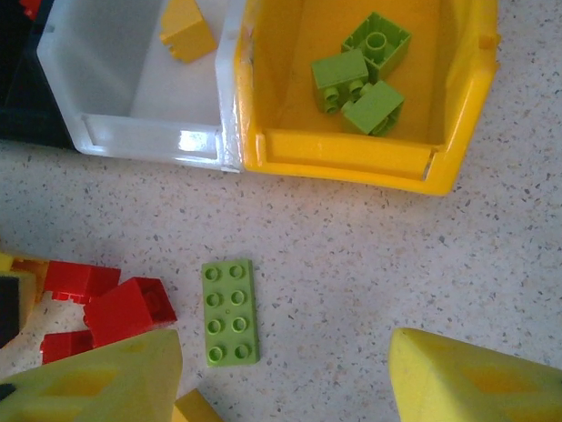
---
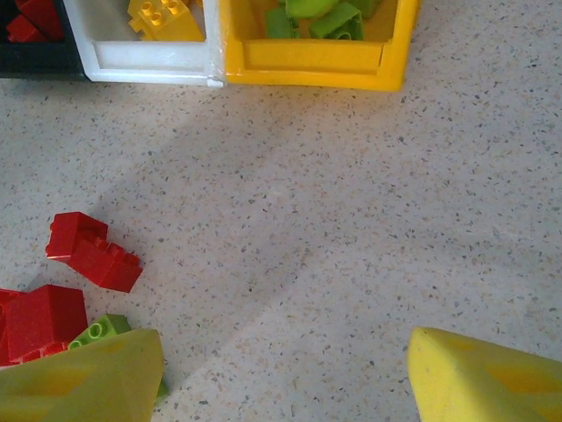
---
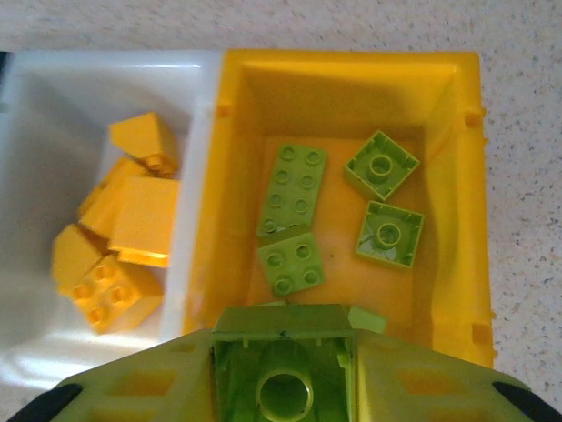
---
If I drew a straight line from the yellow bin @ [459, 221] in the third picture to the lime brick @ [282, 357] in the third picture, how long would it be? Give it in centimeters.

10.8

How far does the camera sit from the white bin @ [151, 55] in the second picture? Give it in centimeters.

26.1

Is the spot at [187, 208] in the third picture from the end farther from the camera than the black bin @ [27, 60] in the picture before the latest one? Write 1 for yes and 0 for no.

0

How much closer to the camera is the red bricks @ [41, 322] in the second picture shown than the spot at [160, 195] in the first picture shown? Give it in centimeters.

4.2

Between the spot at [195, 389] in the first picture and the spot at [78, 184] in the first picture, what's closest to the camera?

spot at [195, 389] in the first picture

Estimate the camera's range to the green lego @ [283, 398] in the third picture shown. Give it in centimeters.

7.7

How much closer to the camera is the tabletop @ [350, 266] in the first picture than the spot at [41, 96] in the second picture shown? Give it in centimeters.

10.7

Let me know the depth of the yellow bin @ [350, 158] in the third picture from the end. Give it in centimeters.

20.0

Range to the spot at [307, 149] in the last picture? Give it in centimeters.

22.6

